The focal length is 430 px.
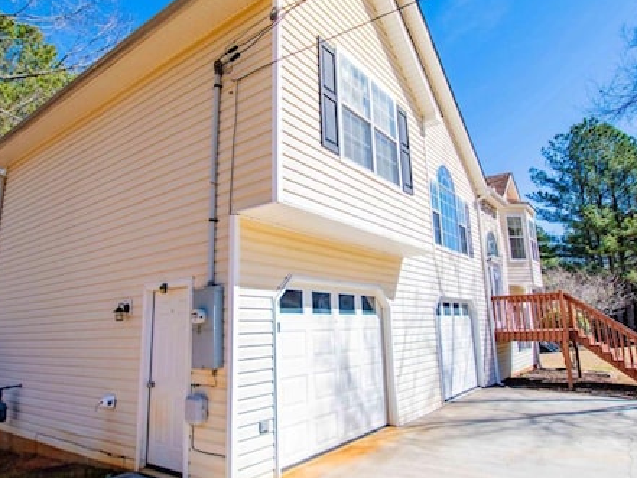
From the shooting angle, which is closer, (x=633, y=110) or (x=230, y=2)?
(x=230, y=2)

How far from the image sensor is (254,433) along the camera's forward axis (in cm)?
478

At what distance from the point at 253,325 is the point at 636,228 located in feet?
95.0

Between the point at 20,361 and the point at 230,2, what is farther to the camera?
the point at 20,361

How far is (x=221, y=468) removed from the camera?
14.9ft

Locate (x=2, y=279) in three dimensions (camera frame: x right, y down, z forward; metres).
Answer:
(-6.52, 0.83, 9.06)

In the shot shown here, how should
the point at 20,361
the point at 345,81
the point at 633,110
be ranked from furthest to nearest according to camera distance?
the point at 633,110 > the point at 20,361 > the point at 345,81

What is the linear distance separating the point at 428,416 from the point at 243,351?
4.90m

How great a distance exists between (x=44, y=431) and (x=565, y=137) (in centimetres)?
3253

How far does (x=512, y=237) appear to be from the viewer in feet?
56.9

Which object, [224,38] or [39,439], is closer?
[224,38]

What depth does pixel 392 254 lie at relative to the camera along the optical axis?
26.4 feet

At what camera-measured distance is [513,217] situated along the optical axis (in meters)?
17.5

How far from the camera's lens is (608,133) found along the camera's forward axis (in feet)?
90.4

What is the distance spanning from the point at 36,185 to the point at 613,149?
102 feet

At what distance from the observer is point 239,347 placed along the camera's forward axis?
4.75m

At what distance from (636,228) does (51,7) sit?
30.3 meters

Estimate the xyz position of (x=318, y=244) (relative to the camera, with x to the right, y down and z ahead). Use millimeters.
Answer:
(4, 81, 6273)

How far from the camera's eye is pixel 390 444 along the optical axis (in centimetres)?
632

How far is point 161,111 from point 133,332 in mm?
3195

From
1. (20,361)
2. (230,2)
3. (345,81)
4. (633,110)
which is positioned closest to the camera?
(230,2)

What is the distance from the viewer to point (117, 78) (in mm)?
6822

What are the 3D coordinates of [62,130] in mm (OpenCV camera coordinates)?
(-4872, -2072, 8322)
